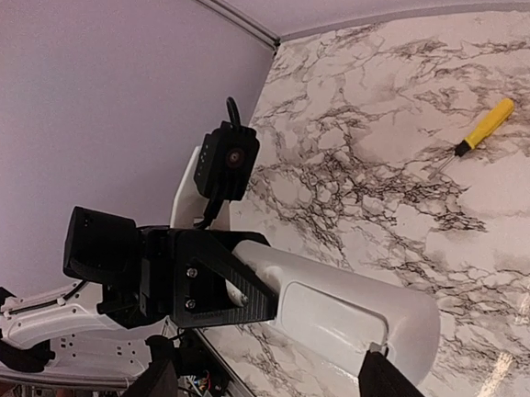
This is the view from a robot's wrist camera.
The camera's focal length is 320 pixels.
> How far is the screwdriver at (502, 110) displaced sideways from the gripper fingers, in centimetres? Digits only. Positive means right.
28.1
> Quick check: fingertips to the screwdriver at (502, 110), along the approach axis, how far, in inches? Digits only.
9.7
